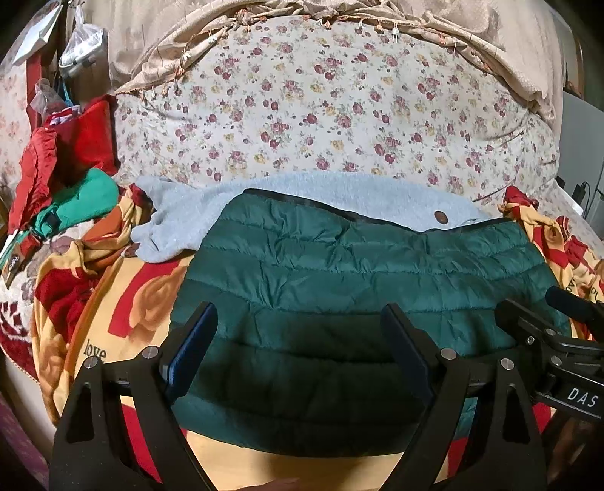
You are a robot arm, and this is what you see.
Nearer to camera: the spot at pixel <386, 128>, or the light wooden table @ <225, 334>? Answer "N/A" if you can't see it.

N/A

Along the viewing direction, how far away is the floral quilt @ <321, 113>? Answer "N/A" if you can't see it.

The camera is 46.9 cm from the floral quilt @ <321, 113>.

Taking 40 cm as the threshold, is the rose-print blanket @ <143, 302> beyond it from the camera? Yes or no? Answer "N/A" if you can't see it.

no

